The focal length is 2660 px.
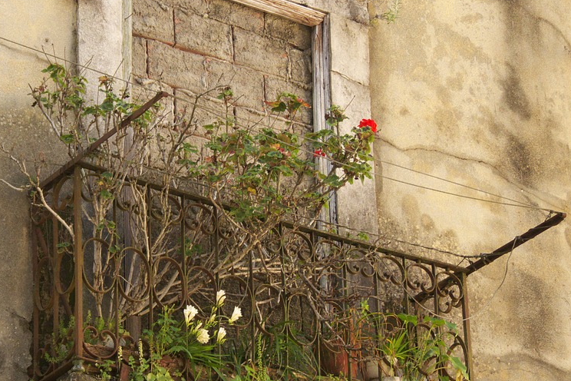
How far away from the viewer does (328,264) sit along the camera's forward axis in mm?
11145

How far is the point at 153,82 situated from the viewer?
12.0 meters

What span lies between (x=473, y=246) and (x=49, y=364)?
11.6 ft

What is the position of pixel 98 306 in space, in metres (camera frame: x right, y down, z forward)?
(-0.70, 0.44, 10.00)

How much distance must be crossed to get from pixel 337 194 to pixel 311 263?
1.42 m

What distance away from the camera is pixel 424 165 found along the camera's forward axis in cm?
1317

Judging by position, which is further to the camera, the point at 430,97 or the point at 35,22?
the point at 430,97

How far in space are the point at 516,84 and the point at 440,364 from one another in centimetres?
308

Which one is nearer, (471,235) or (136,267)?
(136,267)

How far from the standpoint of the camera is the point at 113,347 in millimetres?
9874

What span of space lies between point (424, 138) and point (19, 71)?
110 inches

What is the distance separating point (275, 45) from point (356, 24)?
1.79 feet

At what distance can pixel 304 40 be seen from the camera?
13.2 metres

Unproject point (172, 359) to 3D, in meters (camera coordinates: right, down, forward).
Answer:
(-0.43, 0.63, 10.02)

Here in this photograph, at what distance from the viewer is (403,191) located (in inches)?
508

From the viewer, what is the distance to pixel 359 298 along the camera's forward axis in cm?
1172

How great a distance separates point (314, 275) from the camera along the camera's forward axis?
444 inches

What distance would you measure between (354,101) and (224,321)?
220cm

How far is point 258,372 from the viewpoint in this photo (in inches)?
408

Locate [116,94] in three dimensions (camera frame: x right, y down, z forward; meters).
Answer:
(-0.73, -0.41, 11.51)

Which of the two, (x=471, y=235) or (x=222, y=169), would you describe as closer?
(x=222, y=169)
